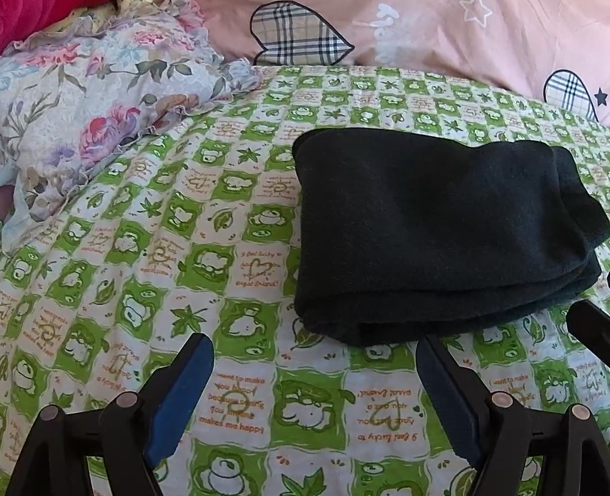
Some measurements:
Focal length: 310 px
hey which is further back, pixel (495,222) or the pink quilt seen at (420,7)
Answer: The pink quilt seen at (420,7)
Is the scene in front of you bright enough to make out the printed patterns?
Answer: Yes, it's well lit
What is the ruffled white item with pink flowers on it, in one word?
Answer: Pillow
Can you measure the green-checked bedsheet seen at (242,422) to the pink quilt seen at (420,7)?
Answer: 57.1 centimeters
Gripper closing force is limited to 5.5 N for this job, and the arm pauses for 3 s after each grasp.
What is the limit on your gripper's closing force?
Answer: My gripper's closing force is limited to 5.5 N.
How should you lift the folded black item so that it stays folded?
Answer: Grip all layers together, lift slowly
